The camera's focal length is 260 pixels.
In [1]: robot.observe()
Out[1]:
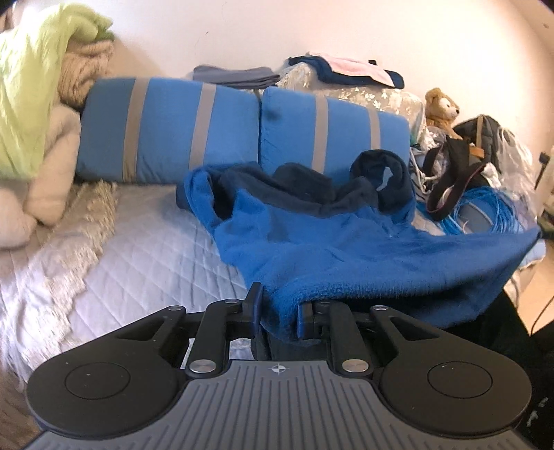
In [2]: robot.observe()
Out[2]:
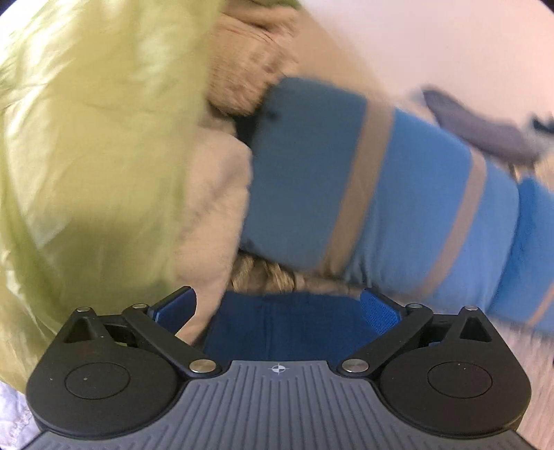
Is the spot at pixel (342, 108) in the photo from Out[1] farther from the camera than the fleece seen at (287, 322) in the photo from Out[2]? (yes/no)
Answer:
yes
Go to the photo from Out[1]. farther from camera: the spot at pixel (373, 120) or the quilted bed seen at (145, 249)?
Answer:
spot at pixel (373, 120)
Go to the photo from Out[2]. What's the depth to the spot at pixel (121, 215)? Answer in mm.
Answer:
132
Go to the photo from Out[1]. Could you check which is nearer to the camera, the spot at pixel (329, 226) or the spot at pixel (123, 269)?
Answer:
spot at pixel (123, 269)
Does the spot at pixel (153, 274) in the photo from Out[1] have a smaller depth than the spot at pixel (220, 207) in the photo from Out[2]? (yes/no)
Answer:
no
